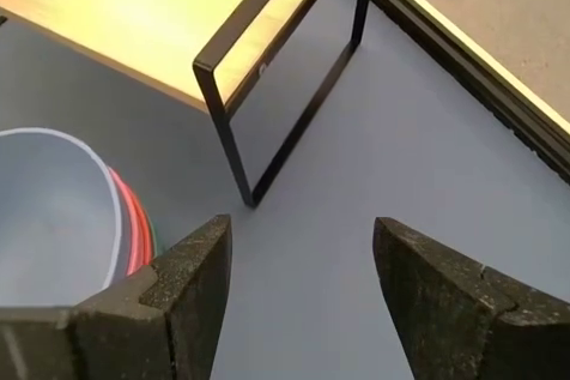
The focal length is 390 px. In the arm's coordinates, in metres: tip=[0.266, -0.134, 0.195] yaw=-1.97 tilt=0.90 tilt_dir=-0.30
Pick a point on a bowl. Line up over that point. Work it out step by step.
Bowl: at (4, 229)
Going straight down, the gripper lands at: (315, 334)
Error right in the picture ≈ -0.206 m
Error up in the picture ≈ 0.055 m
Picture right, in the arm's axes = (cos(yaw), sin(yaw)) = (cos(-1.97), sin(-1.97)) = (-0.389, -0.921)
Picture up, in the arm's axes = (-sin(yaw), cos(yaw)) = (0.921, -0.389)
Move = error right × picture right + error up × picture up = -0.206 × (-0.389, -0.921) + 0.055 × (0.921, -0.389) = (0.131, 0.168) m
New position = tip + move = (0.266, -0.134) + (0.131, 0.168) = (0.397, 0.034) m
Distance to move = √(0.131² + 0.168²) = 0.213 m
Lined up before moving (within 0.02 m)? 0.213 ≥ 0.02, so no
